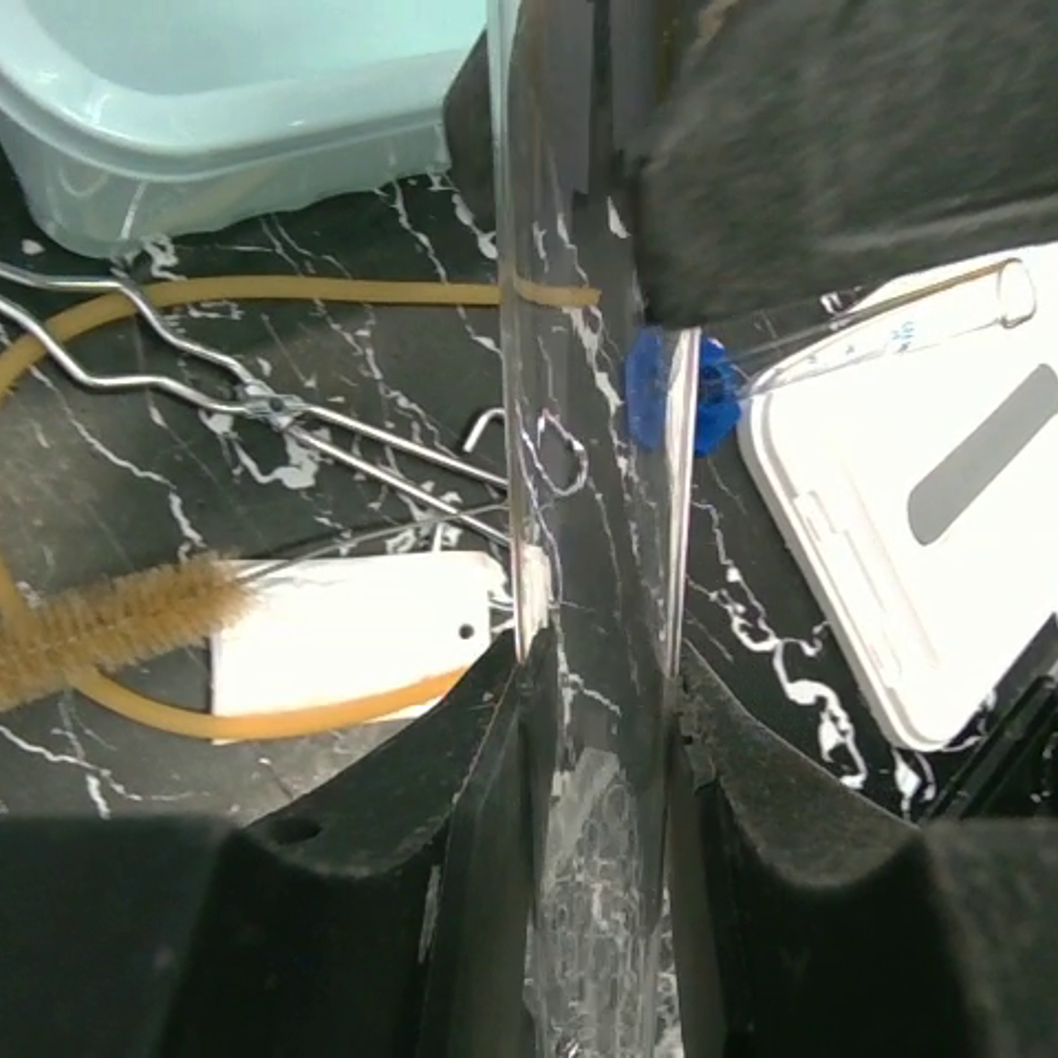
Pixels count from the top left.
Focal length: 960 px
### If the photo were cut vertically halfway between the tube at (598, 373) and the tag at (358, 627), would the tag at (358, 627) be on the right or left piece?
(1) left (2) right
1

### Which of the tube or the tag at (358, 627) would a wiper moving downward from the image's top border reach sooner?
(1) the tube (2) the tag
1

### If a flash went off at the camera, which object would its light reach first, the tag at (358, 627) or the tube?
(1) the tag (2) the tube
2

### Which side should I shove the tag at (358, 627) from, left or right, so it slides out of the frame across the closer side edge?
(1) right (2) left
1

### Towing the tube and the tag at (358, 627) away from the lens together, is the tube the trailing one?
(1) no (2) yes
2

